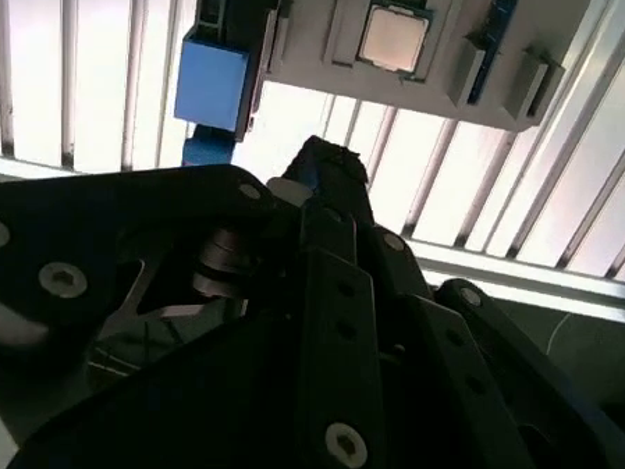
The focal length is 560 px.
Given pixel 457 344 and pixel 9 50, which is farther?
pixel 9 50

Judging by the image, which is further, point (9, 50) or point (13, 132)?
point (13, 132)

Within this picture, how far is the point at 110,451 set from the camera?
2.34 inches

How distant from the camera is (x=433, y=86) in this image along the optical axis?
1.064 feet

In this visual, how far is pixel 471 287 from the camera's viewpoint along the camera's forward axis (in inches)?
4.94

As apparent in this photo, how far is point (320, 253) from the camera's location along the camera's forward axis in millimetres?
99

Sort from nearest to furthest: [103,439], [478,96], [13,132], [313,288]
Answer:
1. [103,439]
2. [313,288]
3. [478,96]
4. [13,132]

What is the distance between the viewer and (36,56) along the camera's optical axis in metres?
0.32

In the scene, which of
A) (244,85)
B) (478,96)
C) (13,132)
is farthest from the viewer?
(13,132)

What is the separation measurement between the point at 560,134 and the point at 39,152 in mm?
341

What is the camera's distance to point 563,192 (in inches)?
14.95

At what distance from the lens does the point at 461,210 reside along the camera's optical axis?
1.273 ft

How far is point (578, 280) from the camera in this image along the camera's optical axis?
1.384ft

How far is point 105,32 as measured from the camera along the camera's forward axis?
1.035 ft

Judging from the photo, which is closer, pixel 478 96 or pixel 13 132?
pixel 478 96

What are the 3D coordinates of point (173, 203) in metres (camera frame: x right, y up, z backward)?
(-0.025, 0.005, -0.098)

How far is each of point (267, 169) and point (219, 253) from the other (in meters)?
0.27

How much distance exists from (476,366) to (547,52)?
0.28 meters

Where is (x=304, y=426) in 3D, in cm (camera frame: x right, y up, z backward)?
(-0.1, -2.2, -6.5)

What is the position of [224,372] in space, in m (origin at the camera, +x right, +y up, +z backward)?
(-0.012, -0.019, -0.076)

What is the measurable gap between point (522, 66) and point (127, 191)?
0.931ft

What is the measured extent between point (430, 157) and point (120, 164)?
208mm

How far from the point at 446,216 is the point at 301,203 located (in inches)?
11.02
